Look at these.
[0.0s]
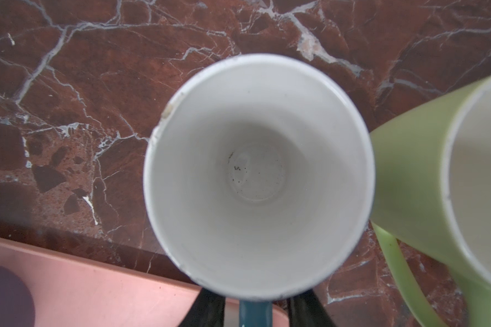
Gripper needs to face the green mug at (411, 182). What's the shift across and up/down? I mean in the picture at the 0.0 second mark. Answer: Translate 6.9 centimetres right and 4.5 centimetres up.
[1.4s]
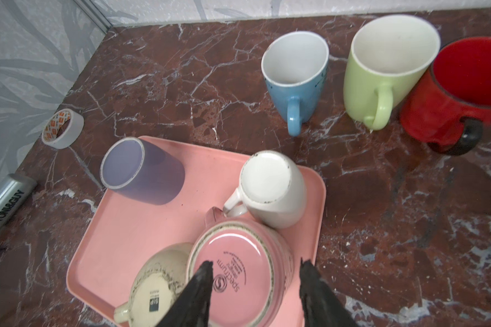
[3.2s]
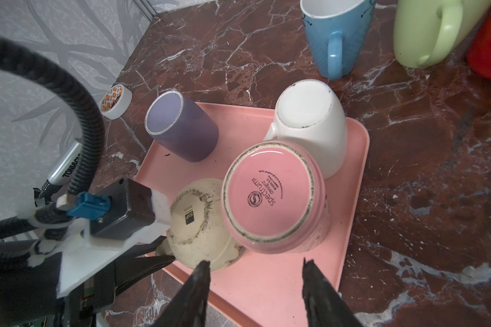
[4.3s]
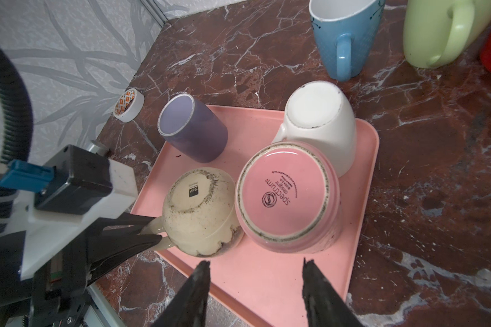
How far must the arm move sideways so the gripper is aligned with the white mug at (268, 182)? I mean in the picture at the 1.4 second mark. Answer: 1.6 centimetres right, more or less.
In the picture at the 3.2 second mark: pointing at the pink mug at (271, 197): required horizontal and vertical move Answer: It needs 1.5 centimetres right and 0.1 centimetres up.
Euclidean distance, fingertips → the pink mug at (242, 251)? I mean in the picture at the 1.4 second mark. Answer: 6.4 centimetres away.
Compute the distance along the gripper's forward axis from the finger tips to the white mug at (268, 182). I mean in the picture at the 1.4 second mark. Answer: About 9.2 centimetres.
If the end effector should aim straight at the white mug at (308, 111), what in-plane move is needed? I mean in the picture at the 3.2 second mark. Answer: Move the gripper 5.2 centimetres right and 5.1 centimetres up.
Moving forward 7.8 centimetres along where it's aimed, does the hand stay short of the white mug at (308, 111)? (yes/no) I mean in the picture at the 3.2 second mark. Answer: Yes.
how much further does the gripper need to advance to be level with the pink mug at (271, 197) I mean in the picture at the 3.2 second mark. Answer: The pink mug at (271, 197) is 5.5 centimetres ahead.
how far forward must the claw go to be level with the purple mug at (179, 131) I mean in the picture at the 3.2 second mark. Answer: About 20.0 centimetres, forward only.
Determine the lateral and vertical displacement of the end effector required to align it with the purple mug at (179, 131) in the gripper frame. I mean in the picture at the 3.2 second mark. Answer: You'd go 10.4 centimetres left and 0.5 centimetres up.
